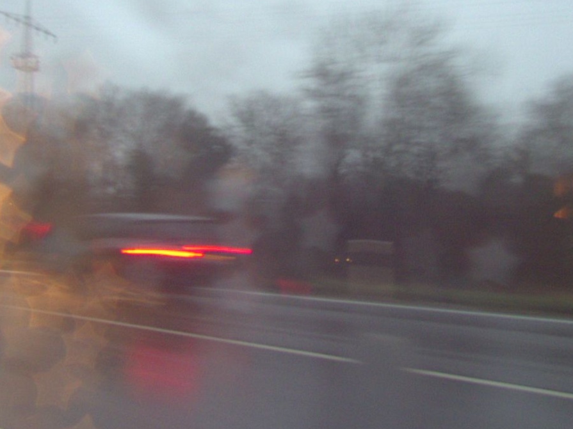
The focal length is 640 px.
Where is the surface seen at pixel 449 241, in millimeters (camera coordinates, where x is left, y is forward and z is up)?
(-5096, 20070, -809)

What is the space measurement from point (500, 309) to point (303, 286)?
3994 millimetres

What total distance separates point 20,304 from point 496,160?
15.8 meters

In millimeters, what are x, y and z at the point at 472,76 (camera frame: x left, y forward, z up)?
(-6287, 21712, 4551)

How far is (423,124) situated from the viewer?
29716 millimetres

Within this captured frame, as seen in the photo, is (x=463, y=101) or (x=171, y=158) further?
(x=171, y=158)

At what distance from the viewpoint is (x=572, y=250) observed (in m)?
16.8

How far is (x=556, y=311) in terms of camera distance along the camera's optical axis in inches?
382

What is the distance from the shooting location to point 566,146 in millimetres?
19461

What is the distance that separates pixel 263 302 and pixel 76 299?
11.3ft

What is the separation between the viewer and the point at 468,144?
67.7 feet

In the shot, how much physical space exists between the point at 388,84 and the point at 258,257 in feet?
59.3

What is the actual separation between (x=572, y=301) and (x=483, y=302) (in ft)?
4.42

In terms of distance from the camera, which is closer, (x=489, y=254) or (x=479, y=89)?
(x=489, y=254)

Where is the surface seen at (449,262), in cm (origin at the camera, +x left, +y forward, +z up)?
(-481, 1892, -138)

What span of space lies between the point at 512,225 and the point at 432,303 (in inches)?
289

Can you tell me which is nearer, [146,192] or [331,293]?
[331,293]

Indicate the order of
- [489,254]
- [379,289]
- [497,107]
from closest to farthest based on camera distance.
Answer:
[379,289] < [489,254] < [497,107]

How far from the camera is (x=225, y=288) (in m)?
9.55

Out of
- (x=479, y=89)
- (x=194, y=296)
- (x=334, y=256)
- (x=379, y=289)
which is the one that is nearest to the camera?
(x=194, y=296)

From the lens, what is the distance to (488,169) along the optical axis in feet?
70.1

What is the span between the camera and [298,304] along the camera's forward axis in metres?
10.3

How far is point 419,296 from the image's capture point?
439 inches
